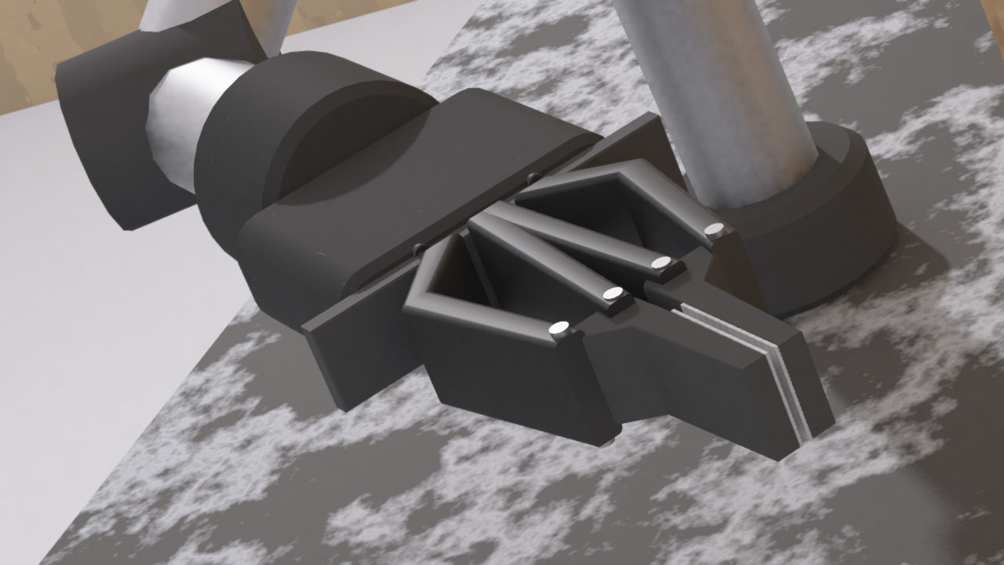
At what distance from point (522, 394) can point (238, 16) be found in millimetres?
225

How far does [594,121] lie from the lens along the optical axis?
1266mm

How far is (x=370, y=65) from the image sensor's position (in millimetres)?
3621

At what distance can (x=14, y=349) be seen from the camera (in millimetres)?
3353

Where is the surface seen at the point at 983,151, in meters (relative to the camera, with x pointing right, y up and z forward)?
(0.152, 0.041, 1.119)

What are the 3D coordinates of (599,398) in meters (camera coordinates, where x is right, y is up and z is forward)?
(0.022, -0.026, 0.784)

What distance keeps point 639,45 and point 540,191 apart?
0.718 ft

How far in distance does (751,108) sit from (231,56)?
0.169 metres

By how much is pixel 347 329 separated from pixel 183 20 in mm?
186

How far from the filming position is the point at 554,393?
78.7 centimetres

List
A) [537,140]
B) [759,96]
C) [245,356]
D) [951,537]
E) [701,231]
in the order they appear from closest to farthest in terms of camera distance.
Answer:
1. [701,231]
2. [537,140]
3. [951,537]
4. [759,96]
5. [245,356]

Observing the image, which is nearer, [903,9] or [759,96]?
[759,96]

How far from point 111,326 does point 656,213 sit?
252.0cm

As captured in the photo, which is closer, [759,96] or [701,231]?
[701,231]

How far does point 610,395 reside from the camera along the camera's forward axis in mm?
785

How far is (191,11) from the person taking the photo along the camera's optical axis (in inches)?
39.00

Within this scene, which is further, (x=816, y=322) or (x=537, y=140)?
(x=816, y=322)

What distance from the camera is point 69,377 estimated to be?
3.243m

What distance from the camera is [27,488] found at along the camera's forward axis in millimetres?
3071

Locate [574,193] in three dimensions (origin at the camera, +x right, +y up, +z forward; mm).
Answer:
(17, 21, 843)

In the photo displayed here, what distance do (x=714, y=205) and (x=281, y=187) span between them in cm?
21.8

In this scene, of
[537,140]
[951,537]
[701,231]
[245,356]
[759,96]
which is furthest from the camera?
[245,356]

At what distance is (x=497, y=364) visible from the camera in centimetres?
79.8
